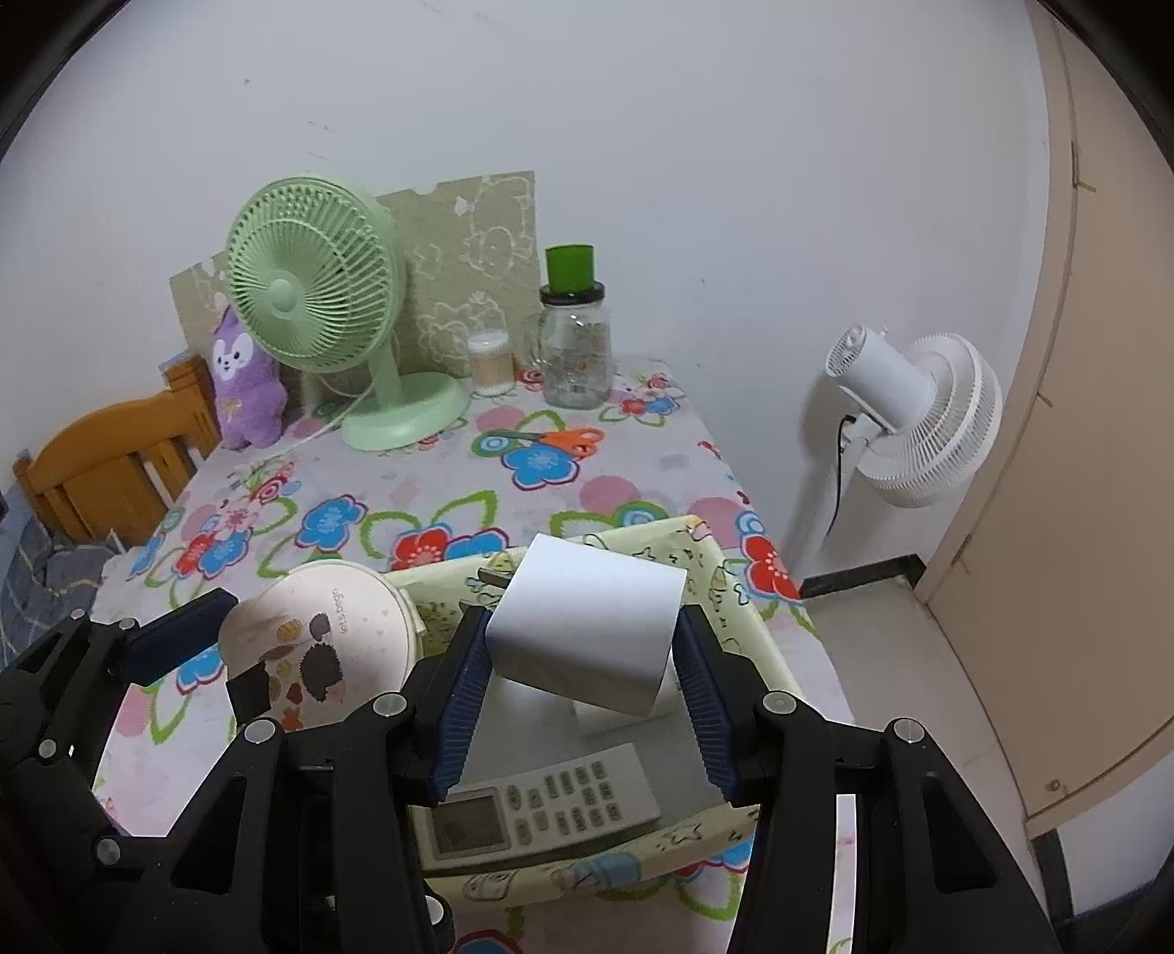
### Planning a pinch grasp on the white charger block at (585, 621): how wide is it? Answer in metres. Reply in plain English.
The true width of the white charger block at (585, 621) is 0.044m.

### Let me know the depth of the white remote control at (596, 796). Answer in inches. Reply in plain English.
The white remote control at (596, 796) sits 7.2in from the camera.

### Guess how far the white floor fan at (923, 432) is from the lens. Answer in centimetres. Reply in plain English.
The z-distance from the camera to the white floor fan at (923, 432) is 48.9cm.

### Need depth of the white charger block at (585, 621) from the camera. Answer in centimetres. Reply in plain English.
The estimated depth of the white charger block at (585, 621) from the camera is 10.9cm.

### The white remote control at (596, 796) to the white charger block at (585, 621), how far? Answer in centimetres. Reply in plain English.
The white remote control at (596, 796) and the white charger block at (585, 621) are 13.4cm apart.

